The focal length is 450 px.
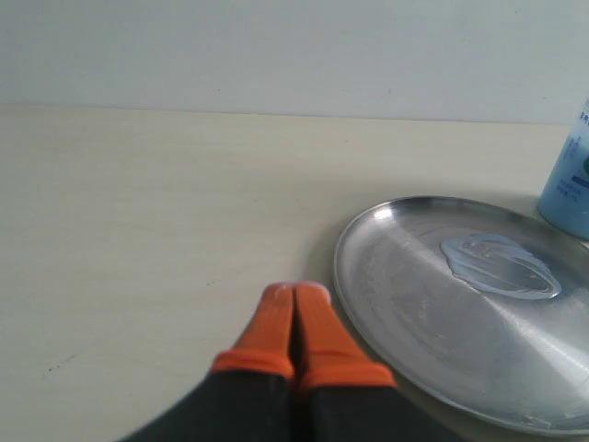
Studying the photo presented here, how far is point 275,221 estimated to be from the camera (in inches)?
17.83

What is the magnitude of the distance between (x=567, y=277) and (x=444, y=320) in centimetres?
14.3

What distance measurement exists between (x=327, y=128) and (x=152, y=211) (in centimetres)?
29.9

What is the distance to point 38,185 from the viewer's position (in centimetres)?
47.2

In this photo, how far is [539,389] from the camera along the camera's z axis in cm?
31.7

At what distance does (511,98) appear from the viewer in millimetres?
699

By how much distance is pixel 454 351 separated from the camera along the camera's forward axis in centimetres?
33.7

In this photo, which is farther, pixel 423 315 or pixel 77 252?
pixel 77 252

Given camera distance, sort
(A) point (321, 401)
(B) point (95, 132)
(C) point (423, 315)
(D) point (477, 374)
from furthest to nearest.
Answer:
(B) point (95, 132), (C) point (423, 315), (D) point (477, 374), (A) point (321, 401)

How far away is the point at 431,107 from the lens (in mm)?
693

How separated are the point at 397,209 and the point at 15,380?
353 millimetres

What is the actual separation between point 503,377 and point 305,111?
17.96 inches

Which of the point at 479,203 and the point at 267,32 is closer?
the point at 479,203

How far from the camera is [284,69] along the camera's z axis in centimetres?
63.6

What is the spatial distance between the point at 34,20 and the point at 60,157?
18.8cm

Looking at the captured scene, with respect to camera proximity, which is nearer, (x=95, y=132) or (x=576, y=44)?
(x=95, y=132)

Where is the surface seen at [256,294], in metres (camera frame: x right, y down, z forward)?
(-0.030, 0.076, 0.368)

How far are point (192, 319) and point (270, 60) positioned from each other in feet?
1.323

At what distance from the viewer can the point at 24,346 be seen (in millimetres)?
311

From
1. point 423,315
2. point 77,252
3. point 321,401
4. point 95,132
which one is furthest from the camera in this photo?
point 95,132

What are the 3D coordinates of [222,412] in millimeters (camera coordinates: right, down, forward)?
(-10, 30, 64)

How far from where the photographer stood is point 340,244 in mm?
412

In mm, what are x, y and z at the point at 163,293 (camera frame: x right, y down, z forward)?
(-103, 74, 361)
